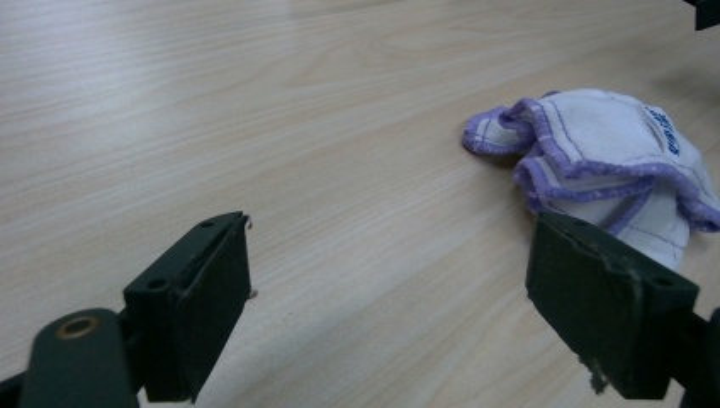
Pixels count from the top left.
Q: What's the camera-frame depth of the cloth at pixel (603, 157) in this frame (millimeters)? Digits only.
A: 149
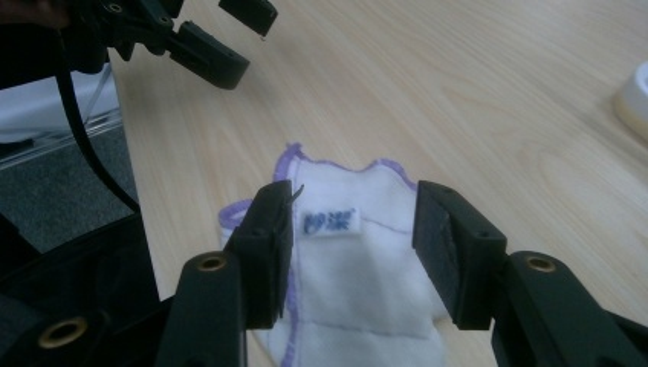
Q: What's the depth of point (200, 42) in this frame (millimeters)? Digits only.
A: 184
